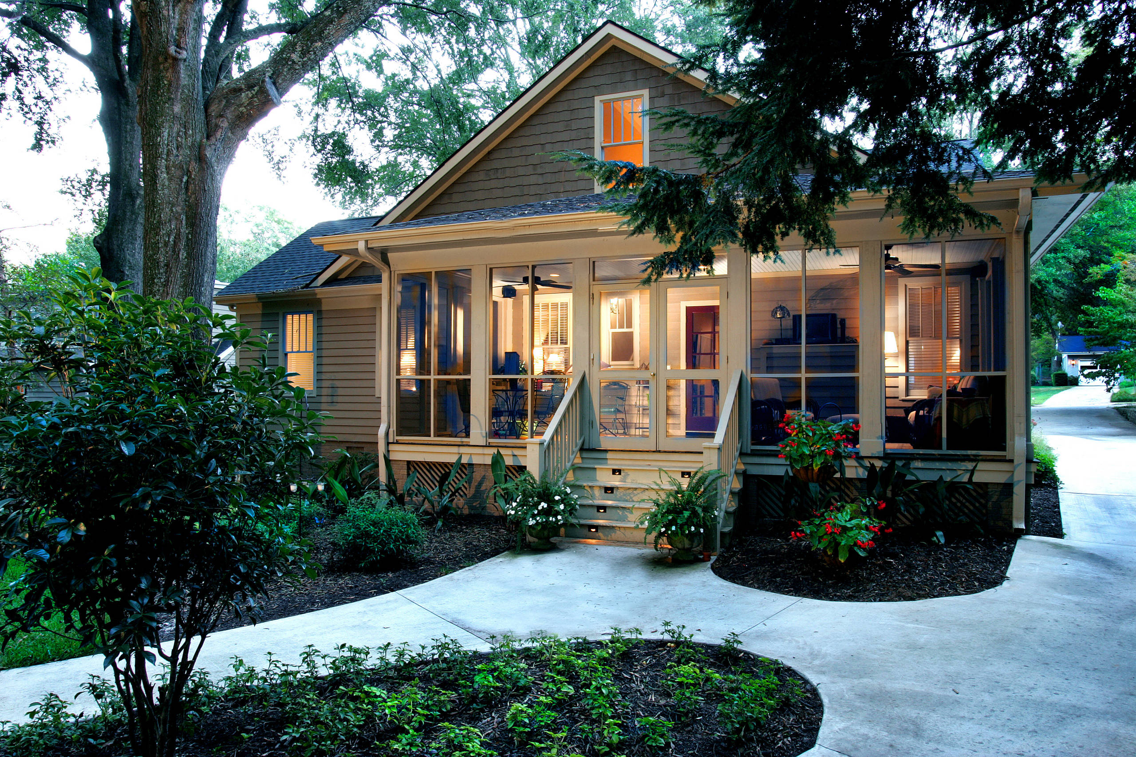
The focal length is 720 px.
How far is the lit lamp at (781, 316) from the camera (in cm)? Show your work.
Edge pixels: (774, 307), (784, 338)
Physical span ≈ 34.4 cm
Apparent span = √((784 - 774)² + (338 - 307)²) = 33 px
Depth = focal length × physical span / apparent span = 720 × 34.4 / 33 = 750.5 cm
